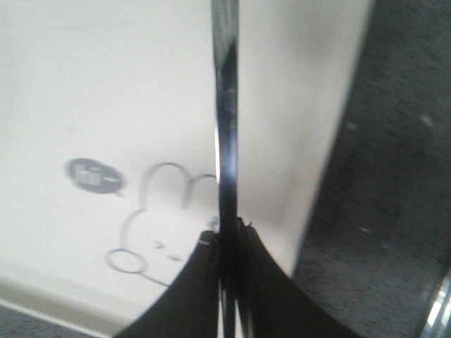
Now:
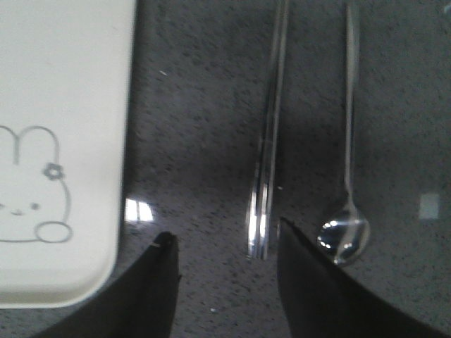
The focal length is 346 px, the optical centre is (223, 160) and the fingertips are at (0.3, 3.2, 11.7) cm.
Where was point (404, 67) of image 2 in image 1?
out of view
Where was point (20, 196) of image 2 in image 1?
[182, 241]
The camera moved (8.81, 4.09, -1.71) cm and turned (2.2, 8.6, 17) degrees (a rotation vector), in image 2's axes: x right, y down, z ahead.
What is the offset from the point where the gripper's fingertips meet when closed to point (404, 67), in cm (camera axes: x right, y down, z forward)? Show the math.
Match in image 1: out of view, so can't triangulate
Estimated depth ~ 24.1 cm
Right of the camera = (x - centre x) * depth / focal length = (404 - 223) * 24.1 / 346 = 12.6 cm
Down from the camera = (y - centre y) * depth / focal length = (67 - 160) * 24.1 / 346 = -6.5 cm
Offset = (right, down, depth) - fingertips = (12.6, -6.5, 24.1) - (0.3, 3.2, 11.7) = (12.3, -9.7, 12.4) cm
Would closing now pinch that exact spot? no
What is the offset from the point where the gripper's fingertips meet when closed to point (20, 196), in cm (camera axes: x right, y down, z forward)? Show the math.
Match in image 1: (182, 241)
Lens distortion: small
Without the rotation = (182, 241) rotated by (-2.2, -8.6, -17) degrees = (157, 274)
Disparity in x = 157 - 20 = 137 px
Pixels from centre = 157 - 223 = -66 px
Depth = (focal length * move right - pixels from centre * move ahead) / disparity = (346 * 8.81 - (-66) * (-1.71)) / 137 = (3048.26 - 112.86) / 137 = 2935.4 / 137 = 21.4 cm
Right of the camera ~ -12.3 cm
Down from the camera ~ 2.2 cm
Offset = (right, down, depth) - fingertips = (-12.3, 2.2, 21.4) - (0.3, 3.2, 11.7) = (-12.6, -1.0, 9.7) cm
Would closing now pinch that exact spot? no
